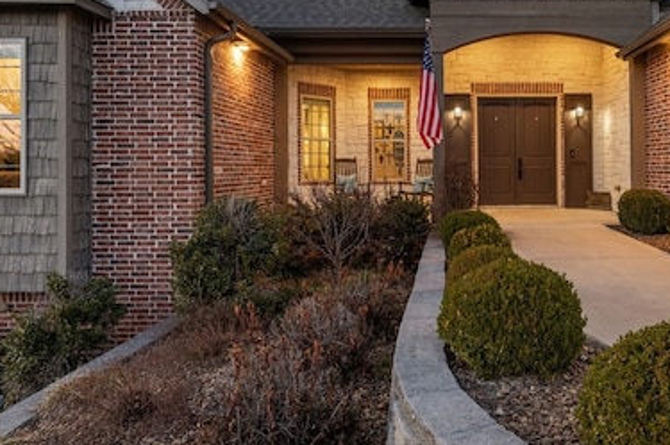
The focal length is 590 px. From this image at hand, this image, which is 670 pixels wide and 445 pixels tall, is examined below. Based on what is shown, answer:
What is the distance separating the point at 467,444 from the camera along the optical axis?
7.92ft

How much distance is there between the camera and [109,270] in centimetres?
766

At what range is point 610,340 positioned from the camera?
435 cm

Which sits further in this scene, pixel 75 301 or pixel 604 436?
pixel 75 301

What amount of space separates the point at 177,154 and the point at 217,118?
1119 millimetres

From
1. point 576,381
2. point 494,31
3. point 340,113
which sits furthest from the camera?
point 340,113

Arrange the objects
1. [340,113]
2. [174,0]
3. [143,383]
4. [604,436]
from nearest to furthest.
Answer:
[604,436]
[143,383]
[174,0]
[340,113]

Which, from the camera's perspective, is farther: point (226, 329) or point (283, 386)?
point (226, 329)

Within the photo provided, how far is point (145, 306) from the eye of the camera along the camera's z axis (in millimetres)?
7710

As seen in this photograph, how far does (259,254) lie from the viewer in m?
6.96

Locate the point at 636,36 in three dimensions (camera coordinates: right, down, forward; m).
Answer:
(5.04, -3.15, 10.21)

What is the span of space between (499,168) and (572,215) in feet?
7.30

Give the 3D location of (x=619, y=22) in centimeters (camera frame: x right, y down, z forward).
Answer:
(478, -342, 1024)

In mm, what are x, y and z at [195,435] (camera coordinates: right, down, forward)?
(-793, 1187, 3382)

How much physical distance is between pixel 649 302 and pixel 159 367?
4241 mm

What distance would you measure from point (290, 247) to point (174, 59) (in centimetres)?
296

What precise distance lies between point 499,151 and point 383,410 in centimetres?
1000

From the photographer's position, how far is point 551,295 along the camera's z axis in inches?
135

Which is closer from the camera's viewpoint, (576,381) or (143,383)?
(576,381)

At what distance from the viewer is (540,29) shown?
10225mm

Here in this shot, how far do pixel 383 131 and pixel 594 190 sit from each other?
4448mm

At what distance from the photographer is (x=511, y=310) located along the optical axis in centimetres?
336

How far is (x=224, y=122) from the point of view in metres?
8.78
